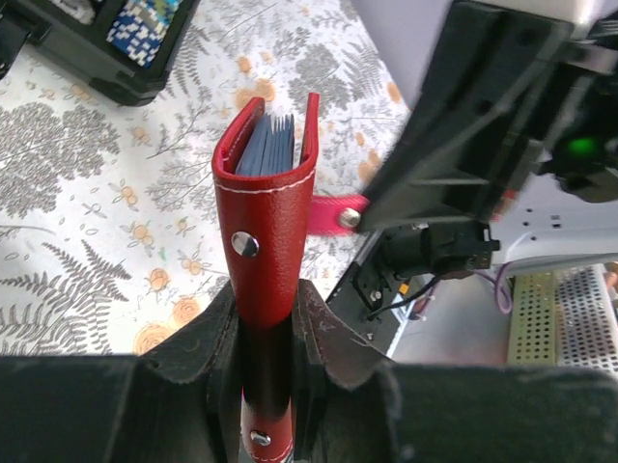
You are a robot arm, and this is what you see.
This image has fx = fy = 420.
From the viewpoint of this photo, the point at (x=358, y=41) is 710 millimetres away.
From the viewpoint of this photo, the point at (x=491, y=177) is 224 millimetres away.
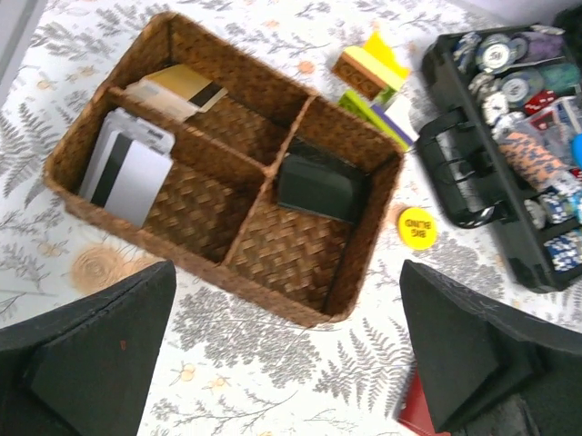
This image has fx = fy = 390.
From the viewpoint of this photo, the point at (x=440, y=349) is 110 millimetres away.
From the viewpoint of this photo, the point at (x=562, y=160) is 457 millimetres away.
